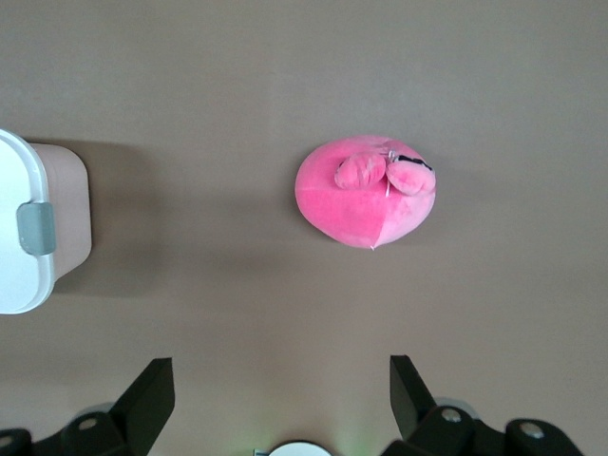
In the gripper frame, the vertical correction needed to align with the lid @ (26,209) is 52 mm up.
The lateral move that lines the hand up with the lid @ (26,209) is 322 mm to the left.
You point straight at the pink toy @ (364,187) after moving 77 mm to the right and 77 mm up.
Moving straight along its axis, the tool tip reaches the level of the pink toy @ (364,187) after 253 mm.
Along where the gripper points, the separation between its tips and the lid @ (26,209) is 283 mm.
